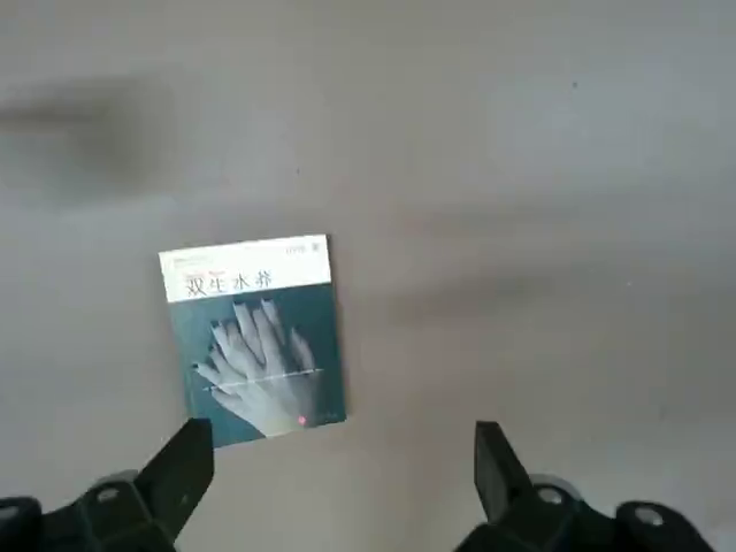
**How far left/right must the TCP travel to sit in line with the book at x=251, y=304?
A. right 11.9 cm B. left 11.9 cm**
B. left 11.9 cm

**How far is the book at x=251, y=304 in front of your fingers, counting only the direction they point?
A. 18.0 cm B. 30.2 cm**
B. 30.2 cm

